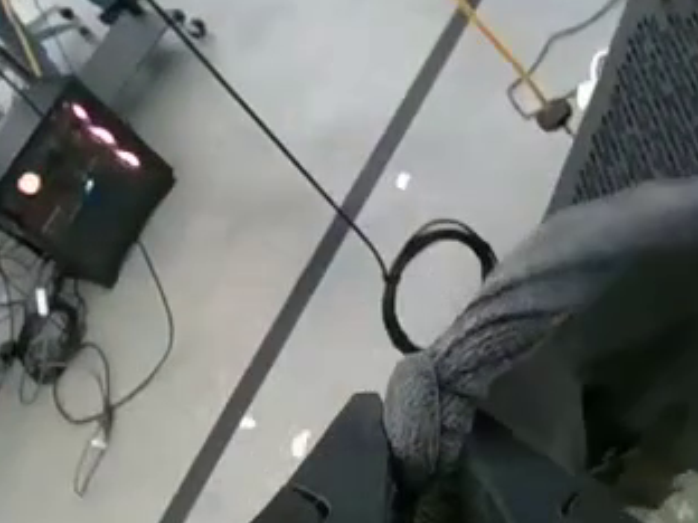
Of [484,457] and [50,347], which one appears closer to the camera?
[484,457]

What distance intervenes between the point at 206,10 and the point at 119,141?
0.971 meters

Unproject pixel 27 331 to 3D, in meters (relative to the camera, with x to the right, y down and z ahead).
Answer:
(-1.088, 0.240, 2.423)

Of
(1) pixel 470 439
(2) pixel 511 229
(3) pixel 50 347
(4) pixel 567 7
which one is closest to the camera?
(1) pixel 470 439

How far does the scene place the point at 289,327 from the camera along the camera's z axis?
73.43 inches

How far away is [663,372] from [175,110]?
9.087ft

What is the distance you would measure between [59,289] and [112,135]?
572mm

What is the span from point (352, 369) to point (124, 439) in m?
0.726

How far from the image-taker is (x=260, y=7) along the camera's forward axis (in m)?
2.798

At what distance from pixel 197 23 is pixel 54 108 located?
99.4 centimetres

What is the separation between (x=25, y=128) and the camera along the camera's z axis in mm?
2149

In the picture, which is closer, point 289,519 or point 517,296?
point 289,519

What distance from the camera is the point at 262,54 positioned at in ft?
8.583

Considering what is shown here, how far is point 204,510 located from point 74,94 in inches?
50.79

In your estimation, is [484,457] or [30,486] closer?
[484,457]

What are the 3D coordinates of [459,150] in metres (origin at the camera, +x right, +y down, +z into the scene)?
(0.283, -0.282, 1.876)

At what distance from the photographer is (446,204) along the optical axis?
180.2 centimetres

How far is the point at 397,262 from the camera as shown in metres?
1.373

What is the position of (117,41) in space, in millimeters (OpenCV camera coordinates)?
(-911, -863, 2864)

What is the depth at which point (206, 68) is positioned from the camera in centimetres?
261.9

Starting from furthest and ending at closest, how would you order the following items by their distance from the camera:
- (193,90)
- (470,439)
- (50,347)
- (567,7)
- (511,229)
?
(193,90) > (50,347) > (567,7) > (511,229) > (470,439)

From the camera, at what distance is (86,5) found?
10.153ft

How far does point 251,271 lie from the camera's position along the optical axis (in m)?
2.048
